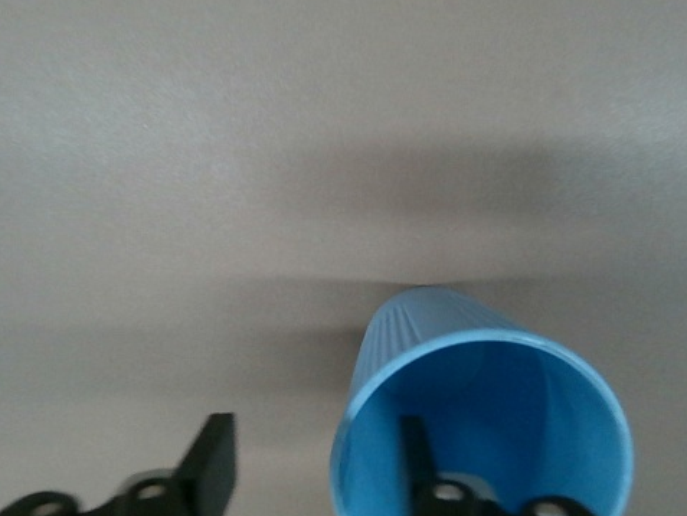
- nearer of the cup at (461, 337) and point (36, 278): cup at (461, 337)
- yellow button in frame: no
